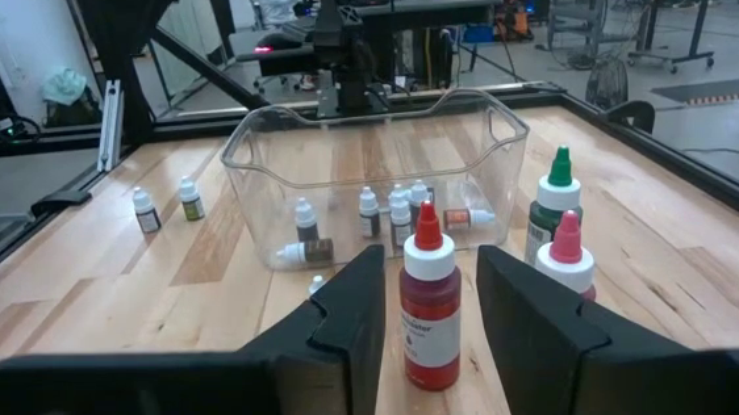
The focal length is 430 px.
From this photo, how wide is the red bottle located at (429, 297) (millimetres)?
Around 33 millimetres across.

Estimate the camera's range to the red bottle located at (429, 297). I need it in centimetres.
The depth is 22.4 centimetres.

